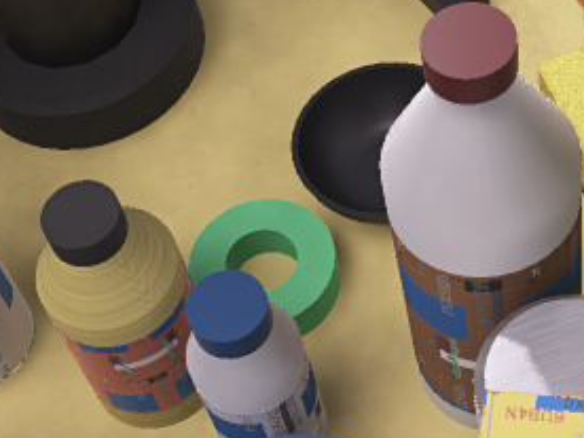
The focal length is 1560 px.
Judging from the image, how far is the spot at (333, 149) from the spot at (22, 75) in millimeters? Just the number.
151
Judging from the image, how far is the spot at (231, 136) from the spot at (422, 312) in millimeters? Just the number.
195
Judging from the image, how far is the spot at (138, 271) from the spot at (318, 106) in millimeters? Just the number.
158
For this photo, is the spot at (333, 149) or the spot at (138, 271) closer to the camera?
spot at (138, 271)
Estimate the distance from the camera to the spot at (284, 337). (Unit: millimeters) Just the number.
577
